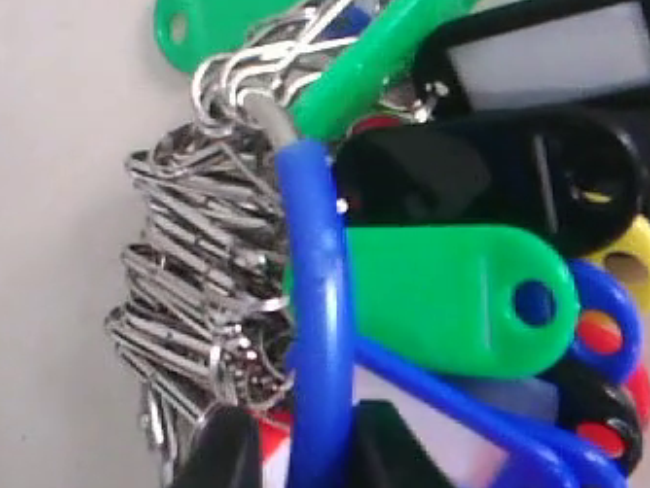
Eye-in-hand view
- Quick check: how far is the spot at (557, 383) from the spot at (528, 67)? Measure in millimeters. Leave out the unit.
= 48
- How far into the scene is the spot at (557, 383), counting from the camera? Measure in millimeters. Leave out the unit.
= 145
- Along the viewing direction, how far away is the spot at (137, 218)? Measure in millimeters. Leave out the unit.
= 202
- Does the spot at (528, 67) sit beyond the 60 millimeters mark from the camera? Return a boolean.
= true
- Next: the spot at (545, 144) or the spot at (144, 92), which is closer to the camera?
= spot at (545, 144)
